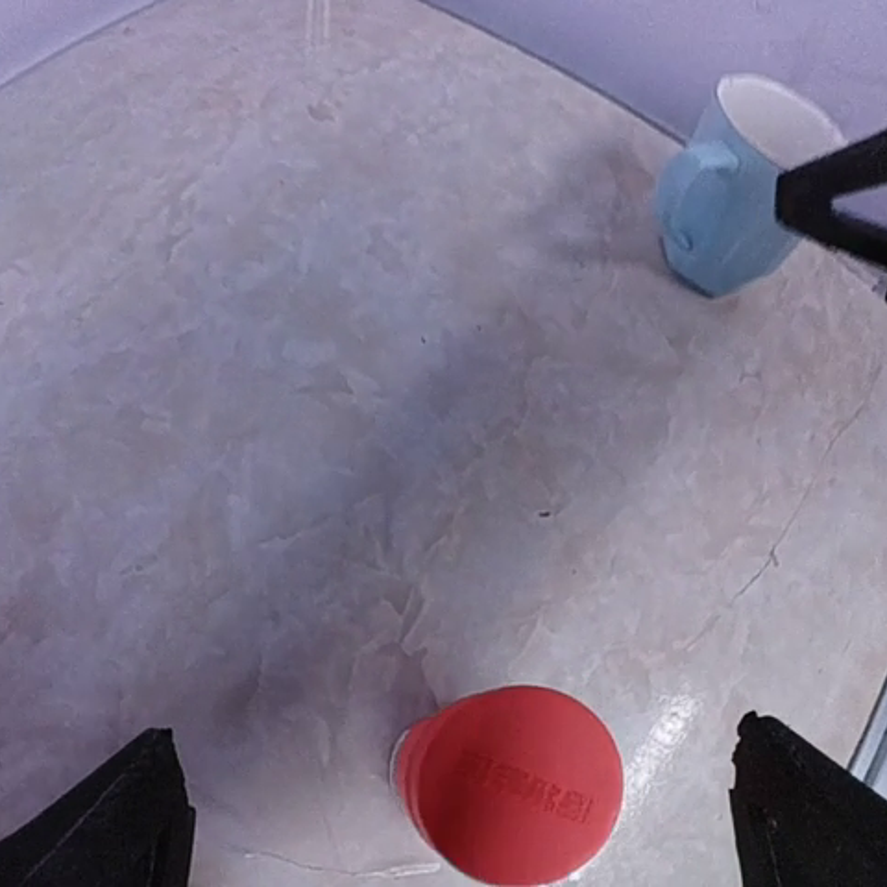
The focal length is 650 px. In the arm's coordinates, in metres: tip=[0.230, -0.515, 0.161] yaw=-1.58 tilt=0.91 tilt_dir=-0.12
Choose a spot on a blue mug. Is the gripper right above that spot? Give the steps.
Blue mug: at (758, 130)
Going straight down, the gripper lands at: (428, 758)
Gap right in the picture ≈ 0.164 m
Gap up in the picture ≈ 0.261 m
Picture right, in the arm's axes = (cos(yaw), sin(yaw)) = (cos(-1.58), sin(-1.58)) = (-0.009, -1.000)
Picture up, in the arm's axes = (-sin(yaw), cos(yaw)) = (1.000, -0.009)
Move = gap right × picture right + gap up × picture up = 0.164 × (-0.009, -1.000) + 0.261 × (1.000, -0.009) = (0.260, -0.166) m
New position = tip + move = (0.230, -0.515) + (0.260, -0.166) = (0.490, -0.681) m
Length of the move = √(0.260² + (-0.166)²) = 0.308 m
Lined up (within 0.02 m)? 0.308 ≥ 0.02, so no
